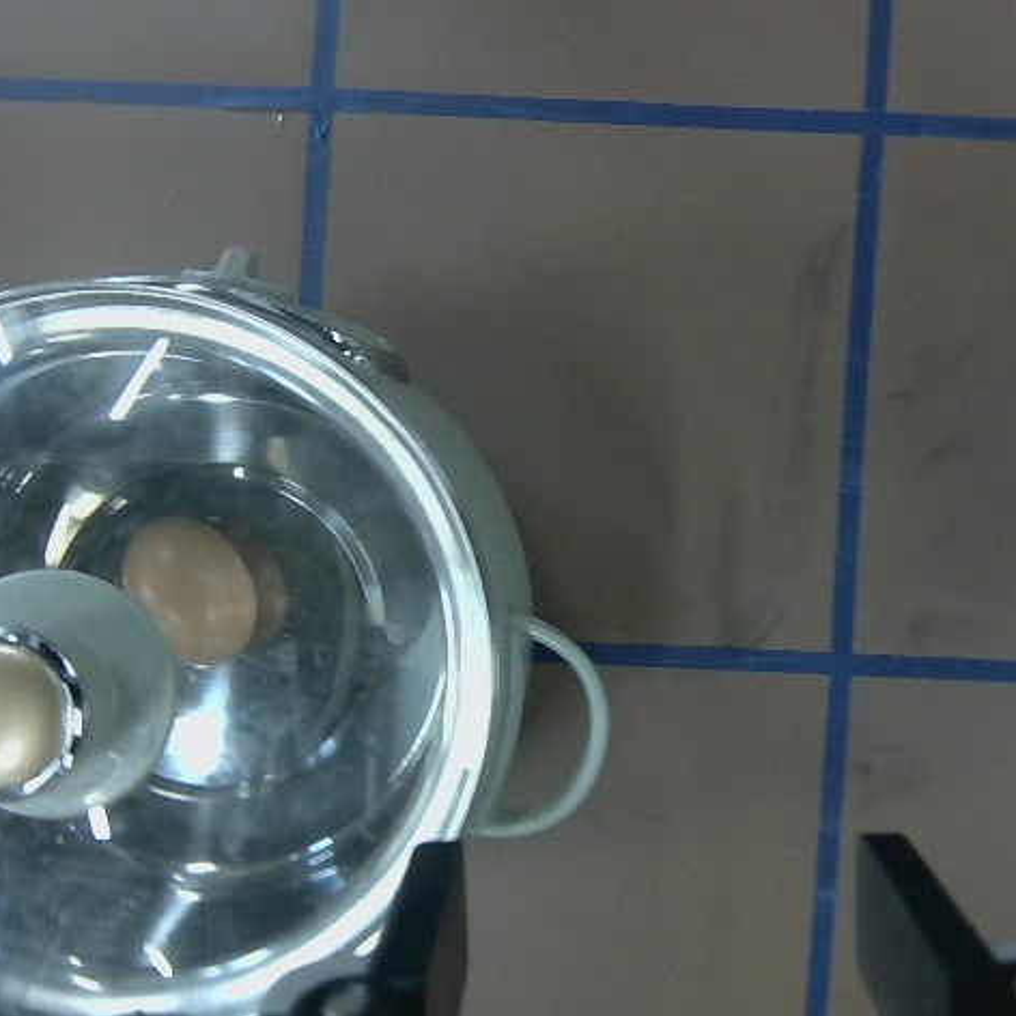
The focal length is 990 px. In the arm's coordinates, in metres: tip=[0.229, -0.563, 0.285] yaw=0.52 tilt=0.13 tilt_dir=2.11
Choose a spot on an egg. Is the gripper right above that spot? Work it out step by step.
Egg: at (186, 575)
Where the gripper would land: (614, 672)
Gap right in the image ≈ -0.156 m
Gap up in the image ≈ 0.047 m
Image right, in the arm's axes = (cos(yaw), sin(yaw)) = (cos(0.52), sin(0.52)) = (0.868, 0.497)
Image up, in the arm's axes = (-sin(yaw), cos(yaw)) = (-0.497, 0.868)
Move = gap right * image right + gap up * image up = -0.156 * (0.868, 0.497) + 0.047 * (-0.497, 0.868) = (-0.159, -0.037) m
New position = tip + move = (0.229, -0.563) + (-0.159, -0.037) = (0.070, -0.600) m
Length of the move = sqrt((-0.159)^2 + (-0.037)^2) = 0.163 m
Lined up (within 0.02 m)? 0.163 >= 0.02, so no
